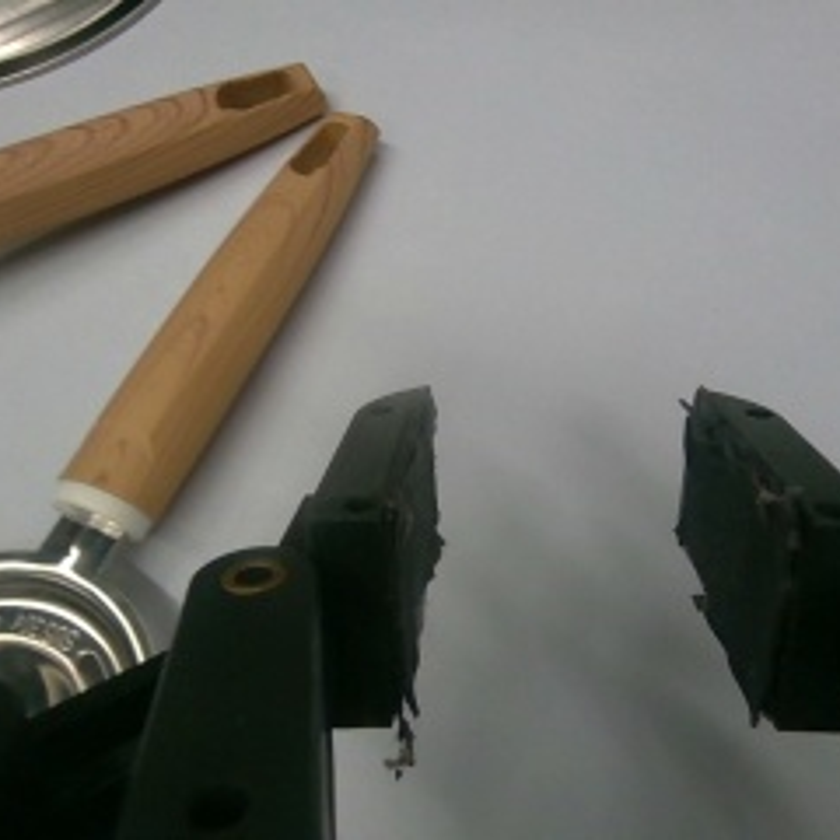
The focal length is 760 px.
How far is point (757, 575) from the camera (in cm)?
7.9
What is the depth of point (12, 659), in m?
0.136
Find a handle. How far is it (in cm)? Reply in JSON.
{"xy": [148, 435], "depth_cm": 14.7}
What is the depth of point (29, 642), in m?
0.137
